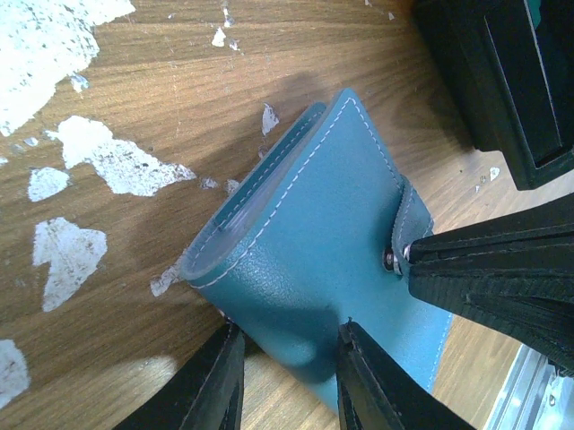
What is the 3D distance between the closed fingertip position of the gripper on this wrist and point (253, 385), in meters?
0.019

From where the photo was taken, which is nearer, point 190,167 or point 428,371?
point 190,167

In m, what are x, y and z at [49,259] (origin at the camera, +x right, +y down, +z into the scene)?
(-0.047, 0.008, 0.070)

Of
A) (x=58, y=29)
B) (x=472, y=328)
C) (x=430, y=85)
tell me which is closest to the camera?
(x=58, y=29)

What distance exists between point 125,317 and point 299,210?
0.047 meters

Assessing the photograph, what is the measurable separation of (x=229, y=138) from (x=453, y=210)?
5.72 inches

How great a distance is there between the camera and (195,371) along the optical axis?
2.64 inches

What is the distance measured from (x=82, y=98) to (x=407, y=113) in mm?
135

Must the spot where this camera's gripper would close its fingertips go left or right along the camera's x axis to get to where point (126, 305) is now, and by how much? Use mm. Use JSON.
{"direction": "left", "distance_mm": 37}

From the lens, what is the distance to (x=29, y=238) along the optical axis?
2.68 inches

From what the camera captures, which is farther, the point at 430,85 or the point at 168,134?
the point at 430,85

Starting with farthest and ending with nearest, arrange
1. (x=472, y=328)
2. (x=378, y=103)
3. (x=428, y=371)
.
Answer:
(x=472, y=328) > (x=378, y=103) > (x=428, y=371)

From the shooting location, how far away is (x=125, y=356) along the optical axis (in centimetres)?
7.9

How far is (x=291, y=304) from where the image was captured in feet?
0.276

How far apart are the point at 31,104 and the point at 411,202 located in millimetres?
107

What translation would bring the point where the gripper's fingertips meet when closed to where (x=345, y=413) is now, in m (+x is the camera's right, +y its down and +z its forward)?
(0.014, 0.014, -0.009)

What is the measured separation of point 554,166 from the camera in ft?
0.580

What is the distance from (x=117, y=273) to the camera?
0.079m

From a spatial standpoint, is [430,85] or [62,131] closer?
[62,131]

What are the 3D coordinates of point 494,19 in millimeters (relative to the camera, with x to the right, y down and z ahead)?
(79, -76, 132)

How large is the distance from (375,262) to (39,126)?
9.2cm

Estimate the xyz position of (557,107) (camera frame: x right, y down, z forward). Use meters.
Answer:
(0.158, -0.064, 0.202)

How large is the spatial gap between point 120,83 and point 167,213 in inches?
1.24

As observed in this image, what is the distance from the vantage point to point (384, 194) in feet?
0.370

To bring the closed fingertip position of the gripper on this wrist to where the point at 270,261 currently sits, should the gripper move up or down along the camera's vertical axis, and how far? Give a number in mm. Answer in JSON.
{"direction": "up", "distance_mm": 25}

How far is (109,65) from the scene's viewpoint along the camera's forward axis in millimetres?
78

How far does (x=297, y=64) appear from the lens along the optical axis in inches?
4.58
